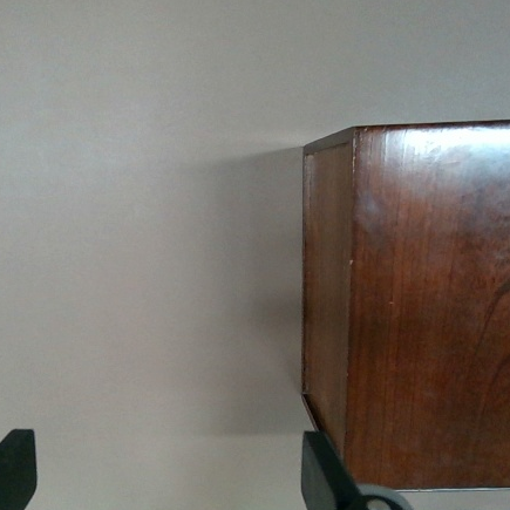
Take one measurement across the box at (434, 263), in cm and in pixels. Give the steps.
Real span ≈ 33.6 cm
Opposite edges: (434, 124), (434, 487)
Apparent span = 487 - 124 = 363 px
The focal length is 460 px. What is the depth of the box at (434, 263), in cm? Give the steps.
Depth = focal length × real span / apparent span = 460 × 33.6 / 363 = 42.6 cm
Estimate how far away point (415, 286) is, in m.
0.396
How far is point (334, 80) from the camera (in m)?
0.558
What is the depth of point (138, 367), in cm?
64.6
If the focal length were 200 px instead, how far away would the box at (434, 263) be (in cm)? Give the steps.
Depth = focal length × real span / apparent span = 200 × 33.6 / 363 = 18.5 cm
